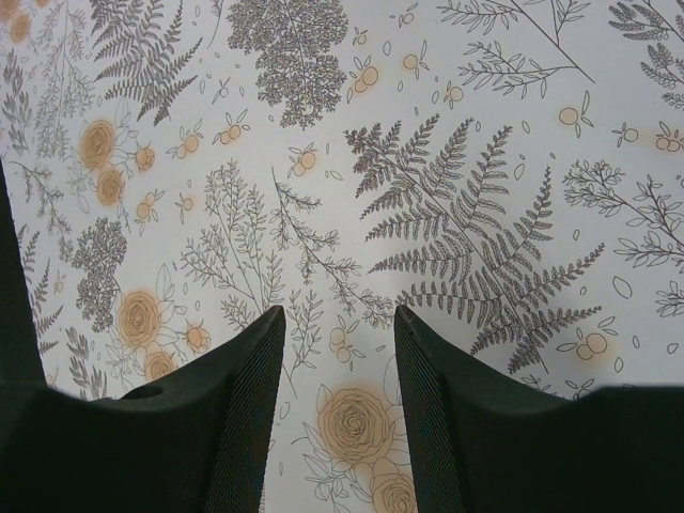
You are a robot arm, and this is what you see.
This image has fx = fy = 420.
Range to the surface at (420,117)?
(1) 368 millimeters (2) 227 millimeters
2
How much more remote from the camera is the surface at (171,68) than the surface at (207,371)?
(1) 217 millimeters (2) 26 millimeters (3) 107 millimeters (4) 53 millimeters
1
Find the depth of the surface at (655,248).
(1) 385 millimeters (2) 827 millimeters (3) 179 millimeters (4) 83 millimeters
3
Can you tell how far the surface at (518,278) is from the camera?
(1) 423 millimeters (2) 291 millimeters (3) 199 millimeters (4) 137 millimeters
3
